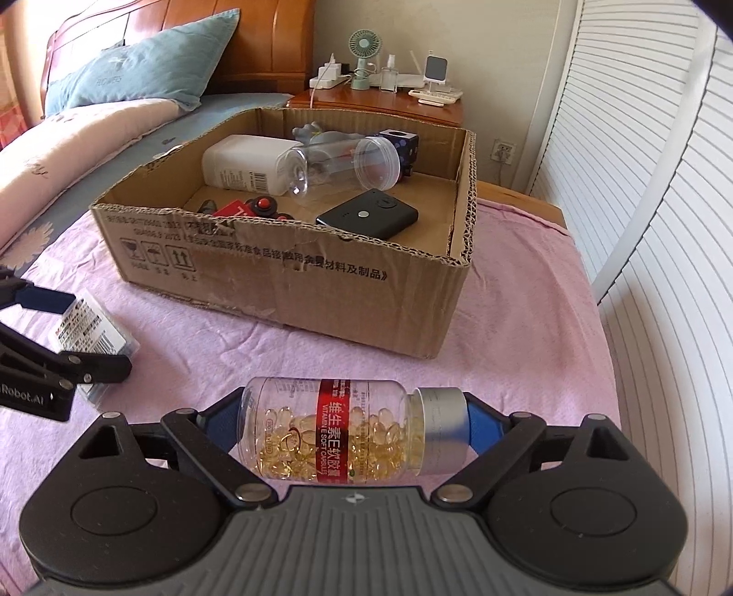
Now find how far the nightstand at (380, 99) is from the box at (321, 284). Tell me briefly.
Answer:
Straight-line distance, the box at (321, 284) to the nightstand at (380, 99): 89.0 cm.
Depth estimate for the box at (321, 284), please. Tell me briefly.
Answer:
The distance from the camera to the box at (321, 284) is 17.5 cm.
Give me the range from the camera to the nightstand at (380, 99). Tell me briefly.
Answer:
The nightstand at (380, 99) has a depth from the camera of 83.0 cm.
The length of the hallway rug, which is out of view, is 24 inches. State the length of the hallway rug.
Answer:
24 inches
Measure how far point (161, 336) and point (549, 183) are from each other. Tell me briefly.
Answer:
Point (549, 183) lies at a distance from point (161, 336) of about 114.3 cm.
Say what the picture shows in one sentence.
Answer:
A robot gripper holds a clear bottle of yellow capsules in front of an open cardboard box in a bedroom.
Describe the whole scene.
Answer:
A black gripper holds a clear bottle of yellow softgel capsules with a red label over a surface covered by a pink cloth. Behind it is an open cardboard box with several items inside, and another robot gripper at the left holds a small item with a barcode label. In the background are a bed with a blue pillow, a wooden nightstand with a small green fan, and white louvered doors on the right.
